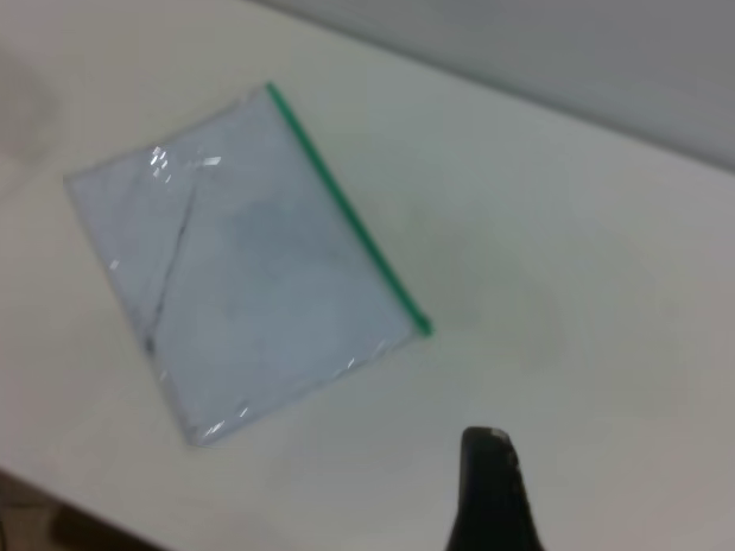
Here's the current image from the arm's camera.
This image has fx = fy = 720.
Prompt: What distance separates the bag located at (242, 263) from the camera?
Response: ~67.4 centimeters.

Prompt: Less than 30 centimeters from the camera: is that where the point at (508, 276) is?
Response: No.

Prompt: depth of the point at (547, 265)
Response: ~69.3 centimeters.

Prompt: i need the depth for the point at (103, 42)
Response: ~79.7 centimeters.

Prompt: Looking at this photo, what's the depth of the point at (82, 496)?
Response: ~56.7 centimeters.

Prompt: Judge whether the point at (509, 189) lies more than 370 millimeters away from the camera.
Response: Yes.

